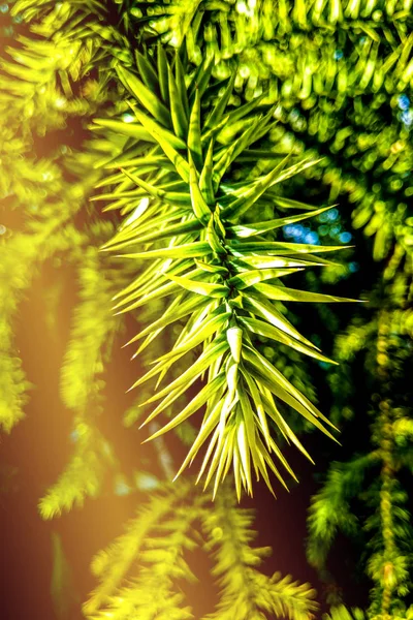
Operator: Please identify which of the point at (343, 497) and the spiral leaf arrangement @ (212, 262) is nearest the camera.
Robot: The spiral leaf arrangement @ (212, 262) is closer to the camera.
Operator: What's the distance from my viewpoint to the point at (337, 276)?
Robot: About 27.8 cm.
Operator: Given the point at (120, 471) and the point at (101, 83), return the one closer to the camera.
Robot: The point at (101, 83).
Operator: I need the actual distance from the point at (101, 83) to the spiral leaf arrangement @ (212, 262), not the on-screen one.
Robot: ~8.8 cm
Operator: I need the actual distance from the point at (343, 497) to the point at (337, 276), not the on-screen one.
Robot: Roughly 8.6 cm.
